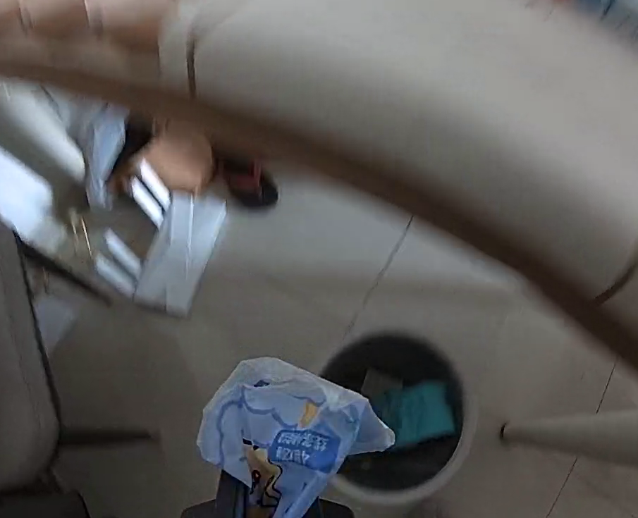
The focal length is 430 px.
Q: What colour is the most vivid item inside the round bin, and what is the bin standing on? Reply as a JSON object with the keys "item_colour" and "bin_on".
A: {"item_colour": "teal", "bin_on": "tiled floor"}
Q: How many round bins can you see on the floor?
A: Just one
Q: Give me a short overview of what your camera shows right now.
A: I'm looking down at a pale tiled floor, with a light-coloured surface that has a brown edge sweeping across the top of the view. A crumpled light-blue wrapper with printed characters is at my gripper, just beside an open round bin. Off to the left are part of a greyish seat and a sunlit patch with some white items.
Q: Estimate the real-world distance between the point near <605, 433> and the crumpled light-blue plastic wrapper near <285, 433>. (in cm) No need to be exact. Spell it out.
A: Fifty-five centimetres
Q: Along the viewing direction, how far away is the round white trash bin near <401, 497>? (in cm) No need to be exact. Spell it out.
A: Fifty-one centimetres
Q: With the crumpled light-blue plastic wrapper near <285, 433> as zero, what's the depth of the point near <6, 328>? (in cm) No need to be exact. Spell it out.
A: Thirty-four centimetres
